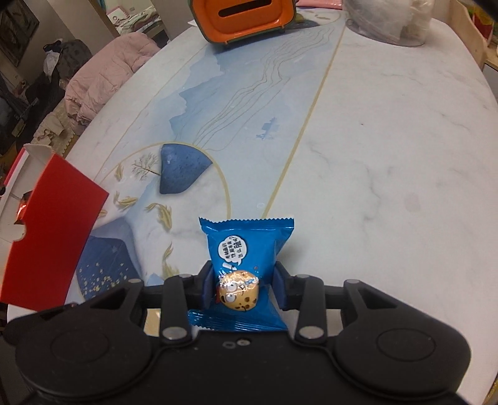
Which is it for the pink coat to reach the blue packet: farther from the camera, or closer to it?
closer
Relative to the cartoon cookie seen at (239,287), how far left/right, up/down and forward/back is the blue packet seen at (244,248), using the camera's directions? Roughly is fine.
right: 0.00 meters, up: 0.02 meters, forward: 0.01 meters
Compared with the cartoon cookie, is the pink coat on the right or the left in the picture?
left
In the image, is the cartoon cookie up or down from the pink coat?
down
